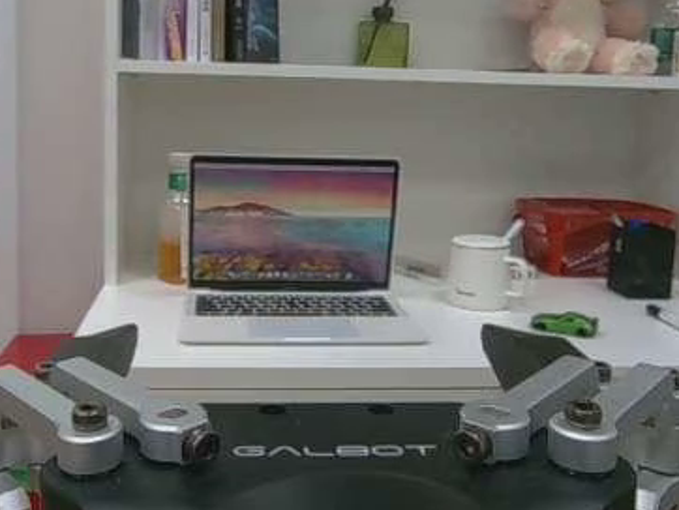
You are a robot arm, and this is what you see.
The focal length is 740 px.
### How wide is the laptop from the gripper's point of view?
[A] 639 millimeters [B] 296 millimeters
[B] 296 millimeters

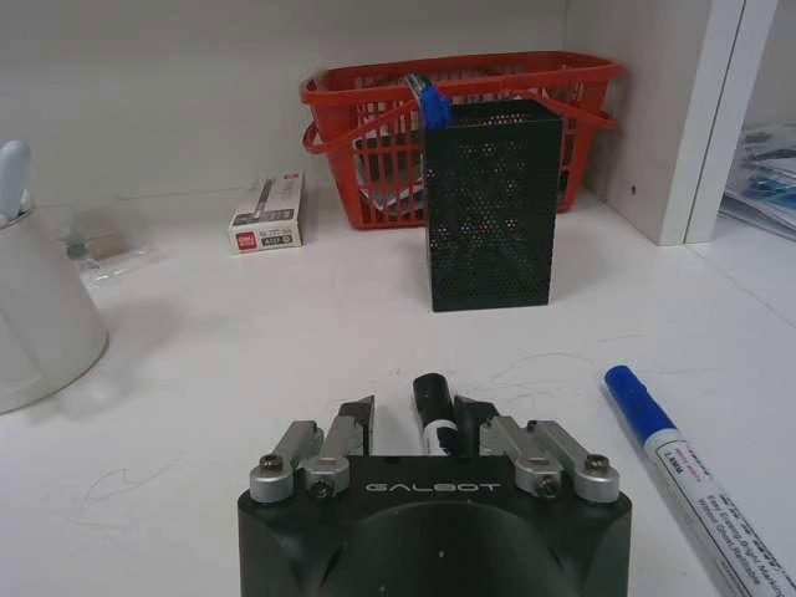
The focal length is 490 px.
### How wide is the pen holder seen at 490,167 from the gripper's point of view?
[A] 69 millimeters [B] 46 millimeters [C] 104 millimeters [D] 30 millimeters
[A] 69 millimeters

